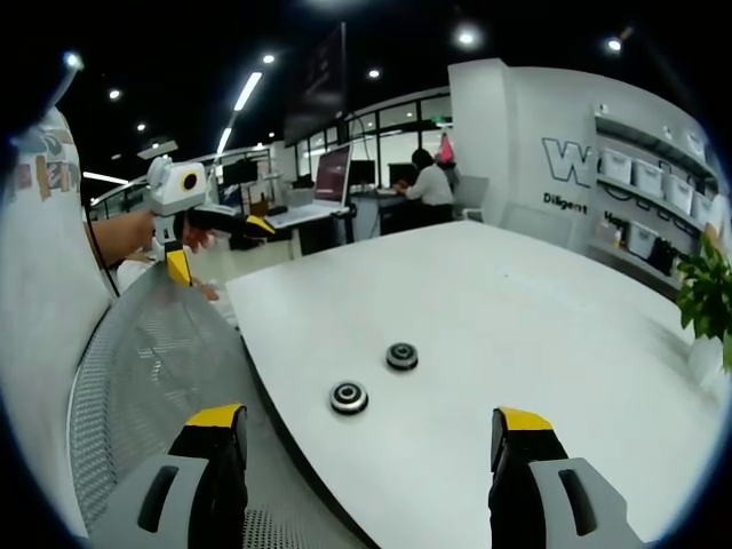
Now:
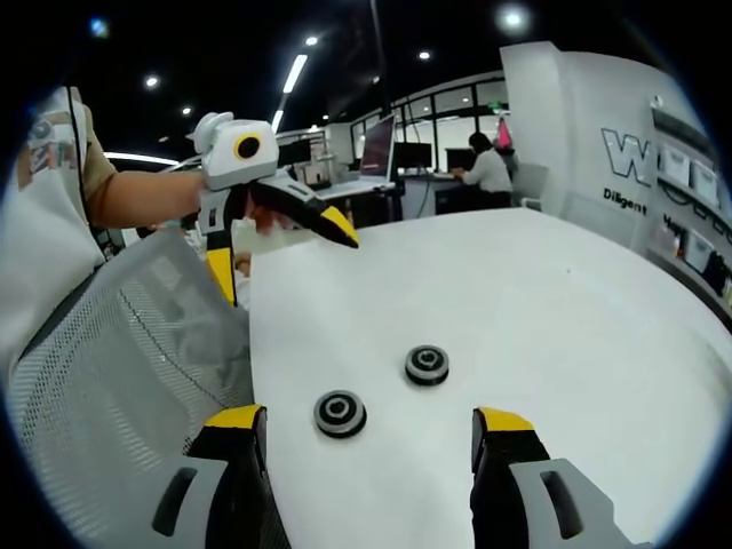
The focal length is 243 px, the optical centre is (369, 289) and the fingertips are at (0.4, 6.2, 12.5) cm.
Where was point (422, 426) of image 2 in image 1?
[408, 398]
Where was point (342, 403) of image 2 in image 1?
[350, 388]
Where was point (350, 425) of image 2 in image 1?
[358, 404]
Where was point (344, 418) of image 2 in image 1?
[353, 399]
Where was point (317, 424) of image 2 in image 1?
[331, 406]
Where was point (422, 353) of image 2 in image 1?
[398, 348]
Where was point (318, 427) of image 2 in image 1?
[332, 407]
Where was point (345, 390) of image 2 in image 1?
[350, 380]
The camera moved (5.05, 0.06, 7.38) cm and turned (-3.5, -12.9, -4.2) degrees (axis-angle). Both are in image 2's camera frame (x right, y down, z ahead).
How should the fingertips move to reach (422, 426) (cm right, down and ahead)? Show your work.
Match in image 1: (408, 398)
Lens distortion: too large to triangulate
Depth by eye: about 17.9 cm
Right of the camera: about 4.5 cm
Down from the camera: about 11.6 cm
Offset = (right, down, depth) - fingertips = (4.5, 11.6, 17.9) - (0.4, 6.2, 12.5) = (4.1, 5.4, 5.4) cm
Between the fingers? no
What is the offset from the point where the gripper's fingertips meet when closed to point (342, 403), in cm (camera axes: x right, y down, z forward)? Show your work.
Match in image 1: (350, 388)
Lens distortion: small
With the camera's turn undone = (350, 388) rotated by (3.5, 12.9, 4.2) degrees = (398, 372)
Disparity in x = 398 - 342 = 56 px
Pixels from centre = 398 - 369 = 29 px
Depth = (focal length * move right - pixels from centre * move ahead) / disparity = (243 * 5.05 - 29 * 7.38) / 56 = (1227.15 - 214.02) / 56 = 1013.13 / 56 = 18.1 cm
Right of the camera: about -2.2 cm
Down from the camera: about 9.2 cm
Offset = (right, down, depth) - fingertips = (-2.2, 9.2, 18.1) - (0.4, 6.2, 12.5) = (-2.6, 3.0, 5.6) cm
Between the fingers? no
